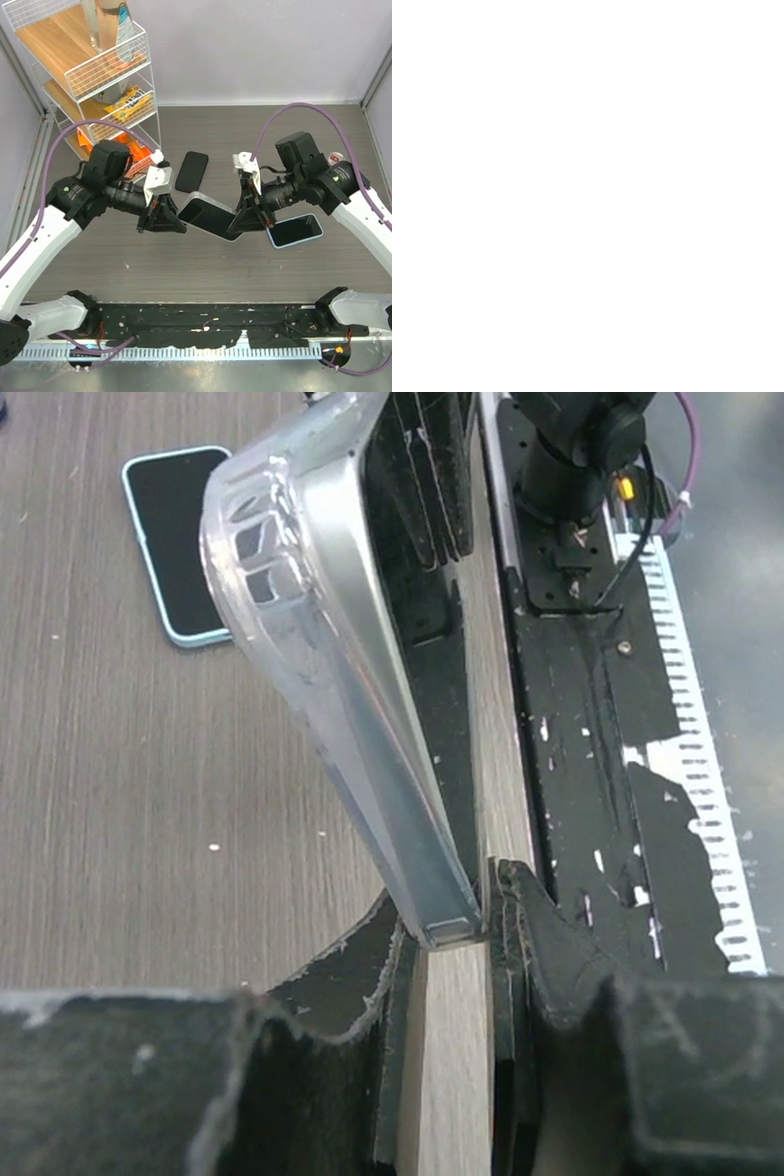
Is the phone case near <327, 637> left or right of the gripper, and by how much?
Left: 1.3 centimetres
